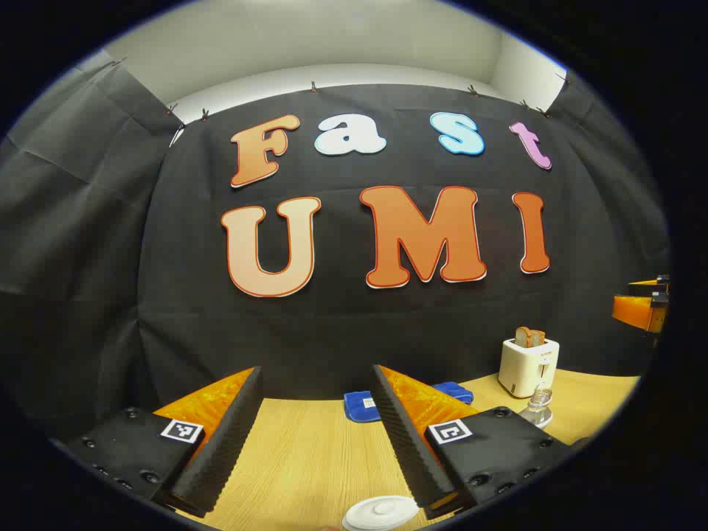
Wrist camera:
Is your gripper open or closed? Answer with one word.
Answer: Open
When you look at this photo, can you tell me which of the two, pixel (363, 425) or the folded blue cloth at pixel (361, 405), is positioned farther away from the camera that took it?
Answer: folded blue cloth at pixel (361, 405)
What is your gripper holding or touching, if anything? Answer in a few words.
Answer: Nothing at all
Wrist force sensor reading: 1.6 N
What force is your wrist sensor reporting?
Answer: My wrist force sensor is reporting 1.6 N.
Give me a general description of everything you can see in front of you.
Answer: You are looking at a light wooden table in front of a black cloth backdrop with large colourful letters spelling 'Fast UMI'. On the table are a white toaster with bread in it, a clear glass-like item beside it, something blue near the back and a white oval item close to you. Your two gripper fingers reach in from the bottom, and part of another orange and black device shows at the right edge.
